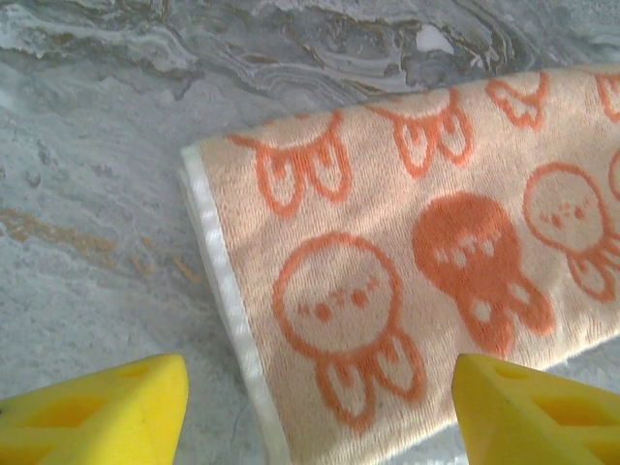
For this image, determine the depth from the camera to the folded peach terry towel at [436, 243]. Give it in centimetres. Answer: 15.1 cm
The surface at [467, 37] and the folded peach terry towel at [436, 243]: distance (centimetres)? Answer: 12.9 cm
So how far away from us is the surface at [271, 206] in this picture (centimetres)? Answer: 13.7 cm
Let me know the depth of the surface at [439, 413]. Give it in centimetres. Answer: 12.8 cm
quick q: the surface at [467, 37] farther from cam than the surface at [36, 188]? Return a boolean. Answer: True
